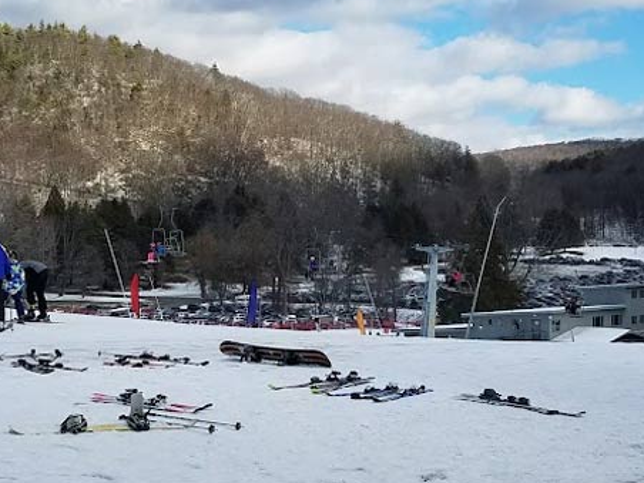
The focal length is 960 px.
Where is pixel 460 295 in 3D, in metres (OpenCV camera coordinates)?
(9.54, 3.75, 67.99)

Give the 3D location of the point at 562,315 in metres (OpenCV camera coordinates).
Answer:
(14.23, 4.42, 59.08)

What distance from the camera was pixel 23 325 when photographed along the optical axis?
63.4ft

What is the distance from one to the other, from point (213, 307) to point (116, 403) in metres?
67.2

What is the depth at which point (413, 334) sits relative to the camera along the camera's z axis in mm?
57490

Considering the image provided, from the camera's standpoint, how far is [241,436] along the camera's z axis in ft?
28.5

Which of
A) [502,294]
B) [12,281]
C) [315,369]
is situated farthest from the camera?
[502,294]

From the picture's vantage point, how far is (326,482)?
7.14 m

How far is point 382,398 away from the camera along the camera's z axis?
11.4 meters

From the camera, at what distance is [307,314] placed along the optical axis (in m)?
77.9

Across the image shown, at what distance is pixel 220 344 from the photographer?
17.2 metres

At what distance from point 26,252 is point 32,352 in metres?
62.1

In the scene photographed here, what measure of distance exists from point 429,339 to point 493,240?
2111 inches

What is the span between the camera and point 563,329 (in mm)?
59579

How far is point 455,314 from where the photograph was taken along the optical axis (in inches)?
2661

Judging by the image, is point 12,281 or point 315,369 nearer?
point 315,369

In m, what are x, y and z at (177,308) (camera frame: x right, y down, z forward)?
(-11.70, 5.41, 77.24)

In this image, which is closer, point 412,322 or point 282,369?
point 282,369

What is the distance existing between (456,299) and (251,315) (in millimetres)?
31060

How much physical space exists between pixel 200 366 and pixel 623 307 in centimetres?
6558

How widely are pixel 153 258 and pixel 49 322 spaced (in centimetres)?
1961

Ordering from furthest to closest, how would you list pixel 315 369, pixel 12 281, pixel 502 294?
1. pixel 502 294
2. pixel 12 281
3. pixel 315 369
